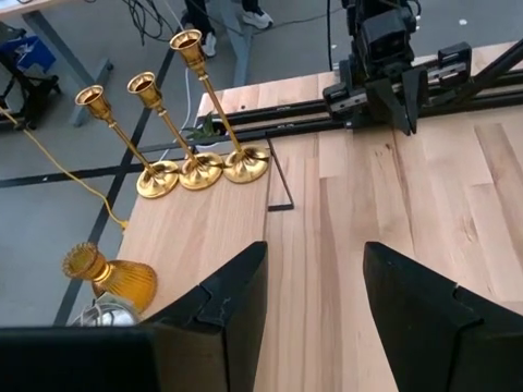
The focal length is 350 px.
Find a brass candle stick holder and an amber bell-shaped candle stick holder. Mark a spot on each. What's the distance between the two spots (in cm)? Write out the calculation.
Brass candle stick holder: pixel (202, 169), depth ~ 49.7 cm
Amber bell-shaped candle stick holder: pixel (122, 278), depth ~ 38.9 cm
Difference across the image ~ 14.4 cm
Depth difference = 49.7 - 38.9 = 10.8 cm
Straight-line distance = sqrt(difference across the image**2 + depth difference**2) = sqrt(14.4**2 + 10.8**2) = 18.0 cm
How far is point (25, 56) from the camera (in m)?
2.67
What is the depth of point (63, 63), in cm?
255.8
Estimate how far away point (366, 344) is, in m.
0.46
